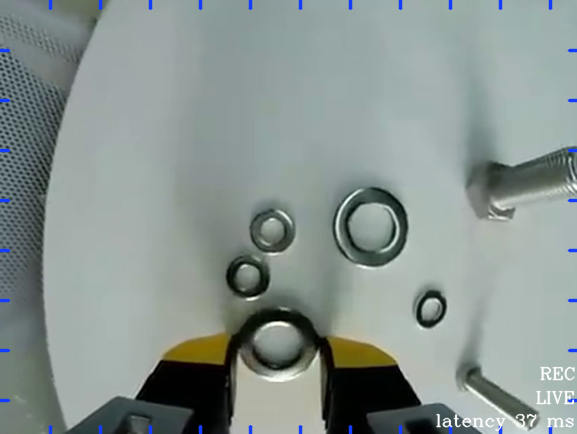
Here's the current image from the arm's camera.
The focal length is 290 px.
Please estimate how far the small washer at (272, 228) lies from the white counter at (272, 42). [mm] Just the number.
100
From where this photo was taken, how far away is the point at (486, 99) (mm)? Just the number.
138
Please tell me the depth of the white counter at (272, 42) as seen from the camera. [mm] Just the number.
138
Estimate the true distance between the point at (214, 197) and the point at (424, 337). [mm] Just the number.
124
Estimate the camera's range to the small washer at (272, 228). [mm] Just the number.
130
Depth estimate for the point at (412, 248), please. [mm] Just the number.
130
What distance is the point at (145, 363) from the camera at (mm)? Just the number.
124
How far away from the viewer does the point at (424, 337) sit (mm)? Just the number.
127
